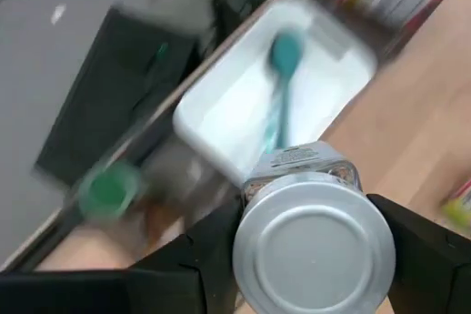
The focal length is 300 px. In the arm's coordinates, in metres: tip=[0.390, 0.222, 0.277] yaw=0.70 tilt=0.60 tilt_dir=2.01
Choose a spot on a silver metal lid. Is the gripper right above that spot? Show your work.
Silver metal lid: pixel (313, 250)
Going straight down, the gripper lands at: (303, 204)
Error right in the picture ≈ -0.007 m (as if seen from straight overhead; perspective puts the point's pixel right of the landing spot)
Error up in the picture ≈ -0.013 m
Picture right, in the arm's axes = (cos(yaw), sin(yaw)) = (cos(0.70), sin(0.70)) = (0.765, 0.644)
Picture up, in the arm's axes = (-sin(yaw), cos(yaw)) = (-0.644, 0.765)
Move = error right × picture right + error up × picture up = -0.007 × (0.765, 0.644) + (-0.013) × (-0.644, 0.765) = (0.003, -0.014) m
Goal = tip + move = (0.390, 0.222) + (0.003, -0.014) = (0.393, 0.208) m
Distance to move = √(0.003² + (-0.014)²) = 0.014 m
Lined up (within 0.02 m)? 0.014 < 0.02, so yes
